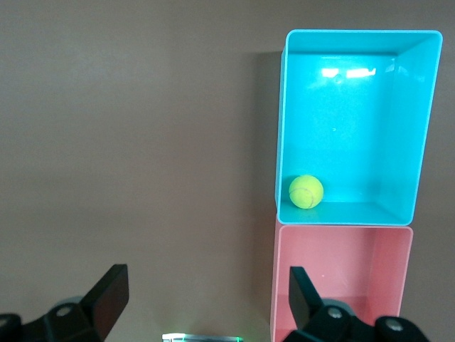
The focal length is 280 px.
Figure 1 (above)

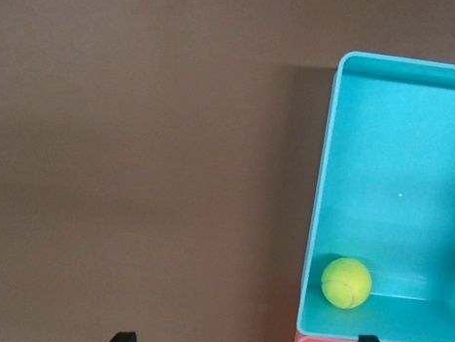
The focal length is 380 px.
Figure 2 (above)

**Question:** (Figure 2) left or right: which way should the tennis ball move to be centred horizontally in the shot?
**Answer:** Left

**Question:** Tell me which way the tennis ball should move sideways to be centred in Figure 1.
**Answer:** Left

